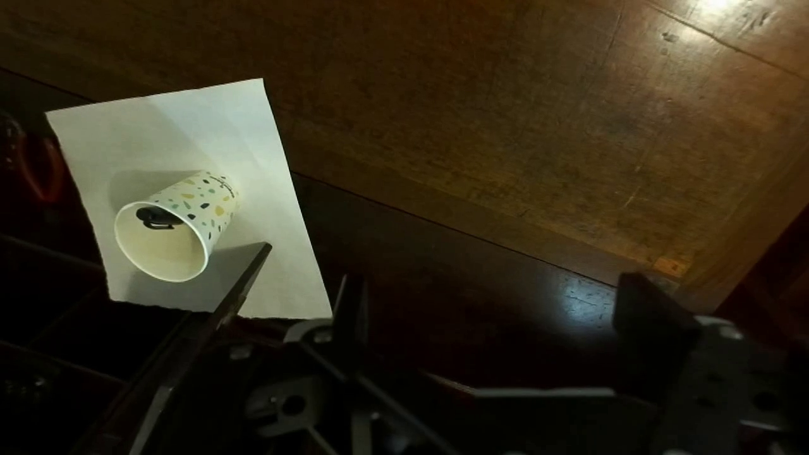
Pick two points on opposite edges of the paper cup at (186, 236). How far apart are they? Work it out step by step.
Physical size ≈ 8.6 cm
Edge pixels: (165, 189), (202, 271)
Size in the image = √((202 − 165)² + (271 − 189)²) = 90 px
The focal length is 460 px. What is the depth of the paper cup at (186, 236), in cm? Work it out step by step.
Depth = focal length × physical size / size in the image = 460 × 8.6 / 90 = 44.0 cm
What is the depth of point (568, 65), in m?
0.433
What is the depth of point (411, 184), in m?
0.507
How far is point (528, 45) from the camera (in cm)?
42.9
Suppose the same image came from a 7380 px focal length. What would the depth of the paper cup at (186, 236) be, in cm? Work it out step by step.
Depth = focal length × physical size / size in the image = 7380 × 8.6 / 90 = 705.2 cm
